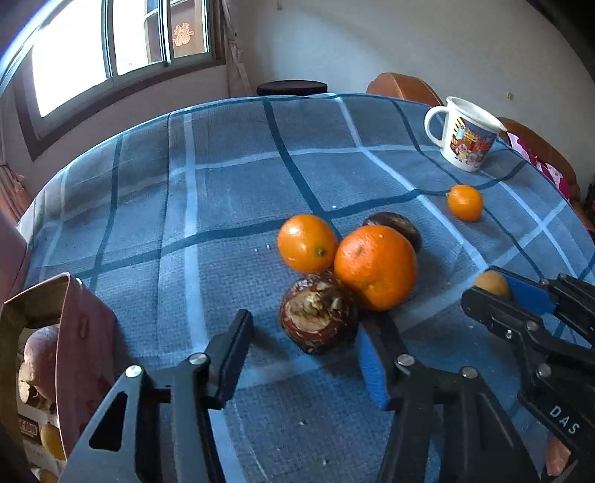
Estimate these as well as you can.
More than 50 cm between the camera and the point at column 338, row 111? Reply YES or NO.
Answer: NO
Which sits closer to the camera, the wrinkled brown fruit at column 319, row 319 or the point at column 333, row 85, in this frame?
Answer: the wrinkled brown fruit at column 319, row 319
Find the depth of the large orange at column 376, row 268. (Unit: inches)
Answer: approximately 4.2 in
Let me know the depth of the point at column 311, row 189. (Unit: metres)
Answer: approximately 0.206 m
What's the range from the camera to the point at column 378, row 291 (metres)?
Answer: approximately 0.108 m
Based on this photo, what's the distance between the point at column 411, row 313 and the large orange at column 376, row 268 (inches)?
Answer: approximately 1.9 in
